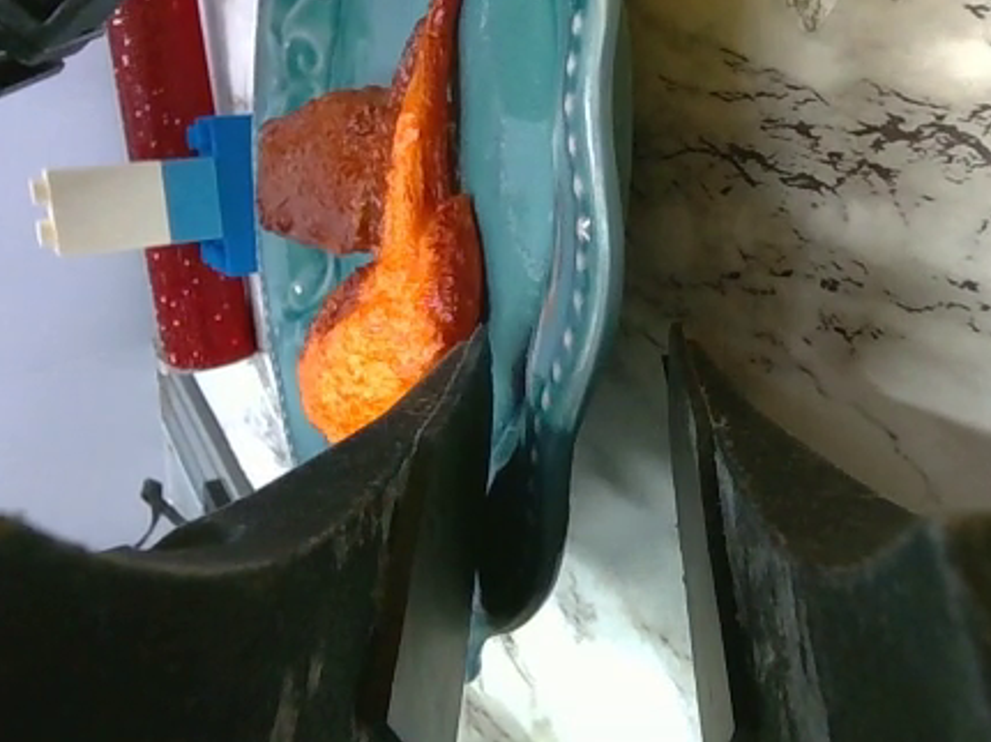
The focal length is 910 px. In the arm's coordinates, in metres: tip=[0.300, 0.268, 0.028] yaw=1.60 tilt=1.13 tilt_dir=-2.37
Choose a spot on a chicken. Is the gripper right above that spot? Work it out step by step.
Chicken: at (395, 309)
Going straight down, the gripper lands at: (664, 348)
Error right in the image ≈ -0.035 m
Error up in the image ≈ 0.006 m
Image right, in the arm's axes = (cos(yaw), sin(yaw)) = (cos(1.60), sin(1.60)) = (-0.029, 1.000)
Image up, in the arm's axes = (-sin(yaw), cos(yaw)) = (-1.000, -0.029)
Move = error right · image right + error up · image up = -0.035 · (-0.029, 1.000) + 0.006 · (-1.000, -0.029) = (-0.005, -0.035) m
Goal = tip + move = (0.300, 0.268) + (-0.005, -0.035) = (0.295, 0.233) m
Distance to move = √((-0.005)² + (-0.035)²) = 0.035 m
Lined up (within 0.02 m)? 0.035 ≥ 0.02, so no
